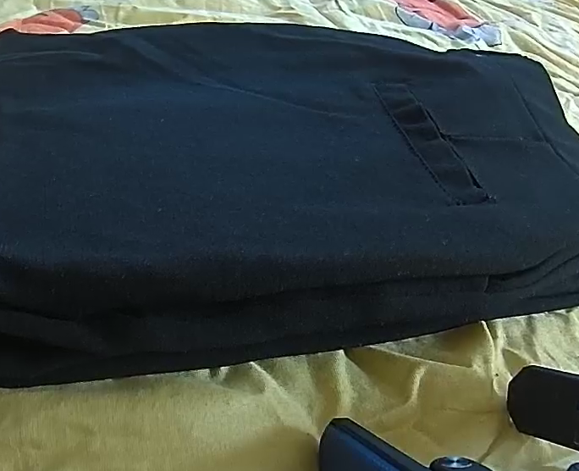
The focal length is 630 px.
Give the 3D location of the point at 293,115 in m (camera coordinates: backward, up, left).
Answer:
(-0.244, 0.046, -0.002)

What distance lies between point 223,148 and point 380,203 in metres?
0.055

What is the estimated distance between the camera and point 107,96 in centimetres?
22.7

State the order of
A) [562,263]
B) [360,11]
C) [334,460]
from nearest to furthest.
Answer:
[334,460] → [562,263] → [360,11]

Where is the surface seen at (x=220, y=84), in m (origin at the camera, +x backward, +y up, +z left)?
(-0.255, 0.062, 0.027)

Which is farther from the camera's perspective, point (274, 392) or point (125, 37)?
point (125, 37)

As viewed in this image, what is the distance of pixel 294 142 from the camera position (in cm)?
22.5

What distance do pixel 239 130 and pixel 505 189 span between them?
0.332ft

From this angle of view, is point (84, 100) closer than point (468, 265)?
No

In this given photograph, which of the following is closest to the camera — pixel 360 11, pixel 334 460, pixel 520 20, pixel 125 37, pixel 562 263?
pixel 334 460

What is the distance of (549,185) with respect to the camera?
0.232 metres

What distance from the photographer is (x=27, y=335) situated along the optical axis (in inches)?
5.32

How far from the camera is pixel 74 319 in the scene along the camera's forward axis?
5.48 inches

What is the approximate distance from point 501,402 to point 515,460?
0.019 m

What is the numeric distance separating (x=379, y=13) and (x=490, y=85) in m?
0.220

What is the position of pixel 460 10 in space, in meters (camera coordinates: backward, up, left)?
(-0.560, 0.209, -0.171)

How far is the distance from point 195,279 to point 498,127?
0.174m

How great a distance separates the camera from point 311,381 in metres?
0.165

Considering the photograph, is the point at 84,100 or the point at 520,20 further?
the point at 520,20

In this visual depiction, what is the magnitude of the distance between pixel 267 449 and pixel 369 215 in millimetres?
76

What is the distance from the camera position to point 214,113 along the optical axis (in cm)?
23.1

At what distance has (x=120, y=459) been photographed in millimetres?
132

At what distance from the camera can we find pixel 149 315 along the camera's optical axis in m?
0.147
